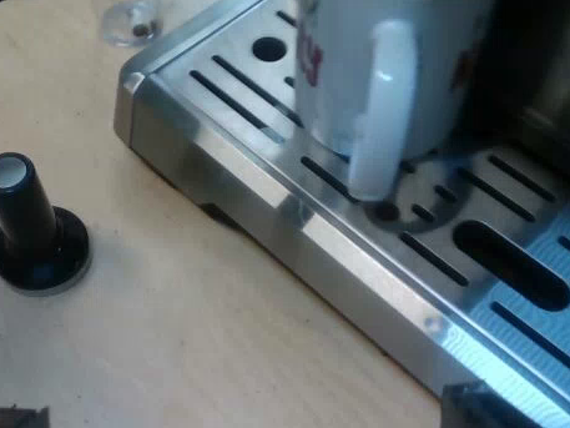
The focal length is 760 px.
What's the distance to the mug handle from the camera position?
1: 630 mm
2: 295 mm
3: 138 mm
2
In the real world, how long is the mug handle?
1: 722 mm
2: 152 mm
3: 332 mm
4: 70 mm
4
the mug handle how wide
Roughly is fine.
17 mm.
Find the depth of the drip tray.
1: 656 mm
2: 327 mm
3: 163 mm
2
